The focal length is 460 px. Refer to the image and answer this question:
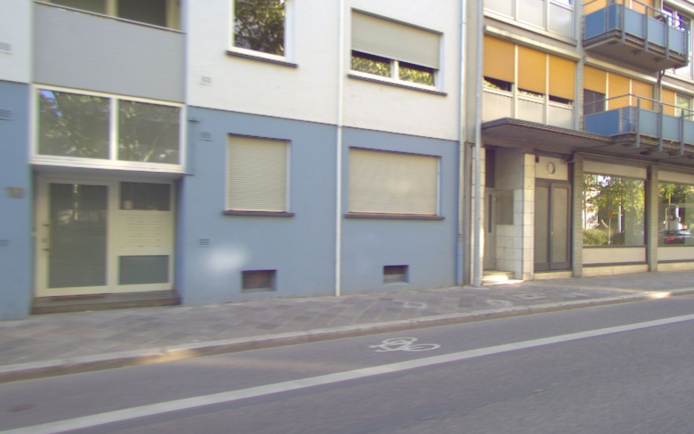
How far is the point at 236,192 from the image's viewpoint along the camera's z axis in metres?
8.56

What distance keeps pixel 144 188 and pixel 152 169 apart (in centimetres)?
119

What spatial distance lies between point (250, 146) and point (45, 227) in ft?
12.2

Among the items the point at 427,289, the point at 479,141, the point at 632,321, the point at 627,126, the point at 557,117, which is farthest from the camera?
the point at 557,117

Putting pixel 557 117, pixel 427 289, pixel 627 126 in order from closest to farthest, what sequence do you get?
pixel 427 289, pixel 627 126, pixel 557 117

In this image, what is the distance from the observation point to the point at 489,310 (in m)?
8.40

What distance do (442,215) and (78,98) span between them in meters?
7.60

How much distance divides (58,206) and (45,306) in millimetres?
1828

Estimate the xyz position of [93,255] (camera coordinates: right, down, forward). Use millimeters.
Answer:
(-4571, 680, 8459)

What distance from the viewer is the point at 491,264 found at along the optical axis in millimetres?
12884

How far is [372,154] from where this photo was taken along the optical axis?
10025 mm

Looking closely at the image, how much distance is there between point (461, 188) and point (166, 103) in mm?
6730

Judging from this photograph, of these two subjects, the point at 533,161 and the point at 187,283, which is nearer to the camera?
the point at 187,283

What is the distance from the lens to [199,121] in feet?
26.8

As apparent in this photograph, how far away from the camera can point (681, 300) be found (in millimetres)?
9891

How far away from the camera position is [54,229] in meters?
8.19

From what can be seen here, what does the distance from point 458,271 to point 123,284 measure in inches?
283

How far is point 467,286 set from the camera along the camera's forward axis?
1053 cm

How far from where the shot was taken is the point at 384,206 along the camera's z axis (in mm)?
10162

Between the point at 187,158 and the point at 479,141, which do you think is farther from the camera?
the point at 479,141

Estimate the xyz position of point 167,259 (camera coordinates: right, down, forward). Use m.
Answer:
(-3.48, 0.79, 9.04)

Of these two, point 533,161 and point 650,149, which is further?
point 650,149

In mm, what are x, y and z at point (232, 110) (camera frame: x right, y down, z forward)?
(-2073, -1863, 8510)
